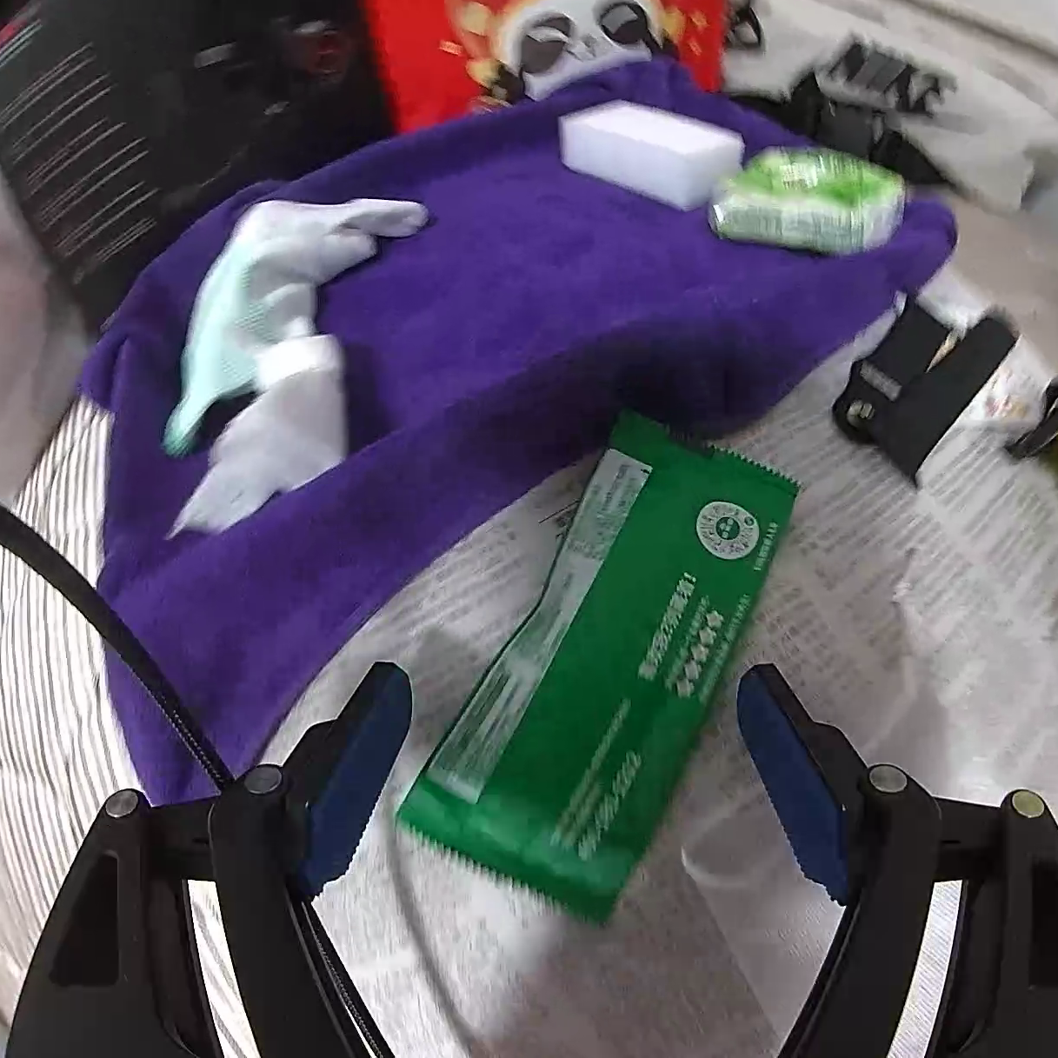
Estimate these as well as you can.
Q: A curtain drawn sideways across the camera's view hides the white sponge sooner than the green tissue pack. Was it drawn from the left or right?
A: left
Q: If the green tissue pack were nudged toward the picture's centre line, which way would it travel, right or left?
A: left
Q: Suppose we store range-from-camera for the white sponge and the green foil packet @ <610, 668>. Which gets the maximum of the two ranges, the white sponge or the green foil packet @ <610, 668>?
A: the white sponge
